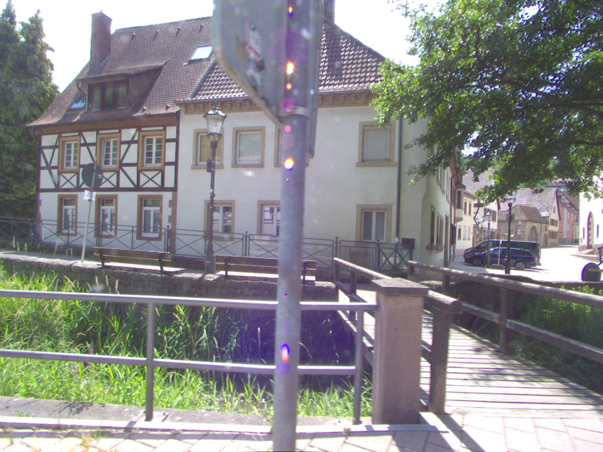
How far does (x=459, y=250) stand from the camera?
137ft

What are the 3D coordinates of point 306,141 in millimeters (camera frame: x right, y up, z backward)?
(28, 433, -1991)

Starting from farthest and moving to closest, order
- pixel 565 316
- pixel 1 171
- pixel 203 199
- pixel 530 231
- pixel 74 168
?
pixel 530 231 > pixel 1 171 > pixel 74 168 > pixel 203 199 > pixel 565 316

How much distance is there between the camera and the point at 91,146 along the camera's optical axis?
1688 cm

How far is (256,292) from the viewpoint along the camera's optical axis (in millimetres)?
7278

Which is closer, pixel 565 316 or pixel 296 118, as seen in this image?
pixel 296 118

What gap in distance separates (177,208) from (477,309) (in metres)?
11.8

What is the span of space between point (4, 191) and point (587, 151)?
2636 centimetres

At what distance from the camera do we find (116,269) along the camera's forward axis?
7.80m

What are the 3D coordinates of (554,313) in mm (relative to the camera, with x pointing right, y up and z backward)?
(6531, -2182, -9879)

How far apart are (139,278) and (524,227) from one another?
240 feet

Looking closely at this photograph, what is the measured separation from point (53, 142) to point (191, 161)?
7.88m

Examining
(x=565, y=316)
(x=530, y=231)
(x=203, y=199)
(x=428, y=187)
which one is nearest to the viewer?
(x=565, y=316)

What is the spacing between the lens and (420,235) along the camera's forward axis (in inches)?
524

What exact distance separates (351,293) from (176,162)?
11.9 metres

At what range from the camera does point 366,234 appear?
45.7 feet

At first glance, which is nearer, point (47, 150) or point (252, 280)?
point (252, 280)

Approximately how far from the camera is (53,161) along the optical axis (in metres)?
17.5

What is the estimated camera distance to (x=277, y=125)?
83.5 inches

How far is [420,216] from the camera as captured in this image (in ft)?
43.6

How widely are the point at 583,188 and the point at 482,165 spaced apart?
5075 millimetres

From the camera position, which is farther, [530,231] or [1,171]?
[530,231]

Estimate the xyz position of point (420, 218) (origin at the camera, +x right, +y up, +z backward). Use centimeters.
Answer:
(419, 26, -1331)
